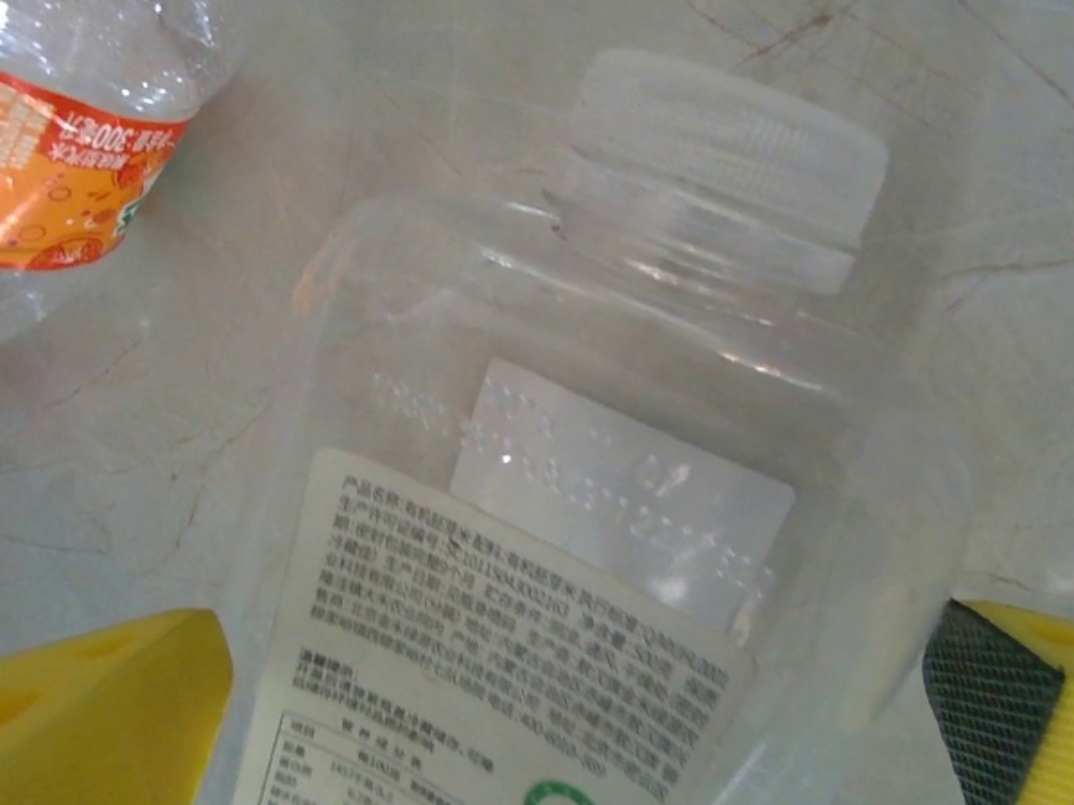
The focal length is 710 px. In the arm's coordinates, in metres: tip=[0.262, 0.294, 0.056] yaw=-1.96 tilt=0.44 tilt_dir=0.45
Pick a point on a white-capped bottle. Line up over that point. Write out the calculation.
White-capped bottle: pixel (610, 538)
Going straight down, the gripper lands at: (645, 536)
Offset right in the image: about -0.006 m
Offset up in the image: about -0.001 m
Image right, in the arm's axes = (cos(yaw), sin(yaw)) = (cos(-1.96), sin(-1.96)) = (-0.379, -0.925)
Image up, in the arm's axes = (-sin(yaw), cos(yaw)) = (0.925, -0.379)
Move = offset right * image right + offset up * image up = -0.006 * (-0.379, -0.925) + (-0.001) * (0.925, -0.379) = (0.001, 0.006) m
New position = tip + move = (0.262, 0.294) + (0.001, 0.006) = (0.263, 0.300) m
Length of the move = sqrt(0.001^2 + 0.006^2) = 0.006 m
Lined up to begin with (within 0.02 m)? 0.006 < 0.02, so yes
